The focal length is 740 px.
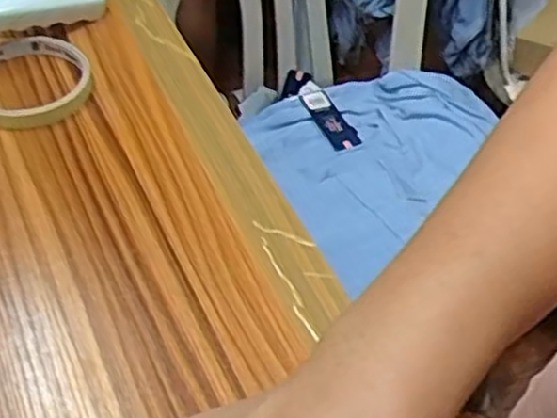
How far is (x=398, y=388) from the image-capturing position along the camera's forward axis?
0.213 m

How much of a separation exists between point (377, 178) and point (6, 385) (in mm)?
739

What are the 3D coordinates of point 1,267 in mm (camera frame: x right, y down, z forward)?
(-154, 33, 410)

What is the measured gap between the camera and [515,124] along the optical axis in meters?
0.275

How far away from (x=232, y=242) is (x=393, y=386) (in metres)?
0.223

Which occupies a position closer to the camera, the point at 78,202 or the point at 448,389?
the point at 448,389

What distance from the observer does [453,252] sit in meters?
0.238

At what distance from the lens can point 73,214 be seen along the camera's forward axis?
0.440 m

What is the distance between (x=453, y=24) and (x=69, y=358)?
107.3cm

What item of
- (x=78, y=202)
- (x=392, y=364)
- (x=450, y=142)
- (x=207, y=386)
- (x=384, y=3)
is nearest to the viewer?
(x=392, y=364)

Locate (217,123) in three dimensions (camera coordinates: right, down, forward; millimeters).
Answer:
(-41, -57, 496)

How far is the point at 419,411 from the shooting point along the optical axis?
8.34 inches

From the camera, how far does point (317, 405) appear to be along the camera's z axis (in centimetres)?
21.6

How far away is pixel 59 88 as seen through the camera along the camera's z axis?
0.545 meters

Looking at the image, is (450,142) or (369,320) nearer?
(369,320)

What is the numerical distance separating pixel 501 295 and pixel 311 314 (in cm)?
17.4

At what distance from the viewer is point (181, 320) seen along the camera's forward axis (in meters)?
0.389

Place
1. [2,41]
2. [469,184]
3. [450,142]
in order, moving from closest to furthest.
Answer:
[469,184] < [2,41] < [450,142]

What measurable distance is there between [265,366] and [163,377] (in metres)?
0.051

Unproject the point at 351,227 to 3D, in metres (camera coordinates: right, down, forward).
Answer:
(0.094, 0.024, 0.963)

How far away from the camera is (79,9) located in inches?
21.47

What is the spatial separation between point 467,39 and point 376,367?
117.2 centimetres

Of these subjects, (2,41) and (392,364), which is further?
(2,41)
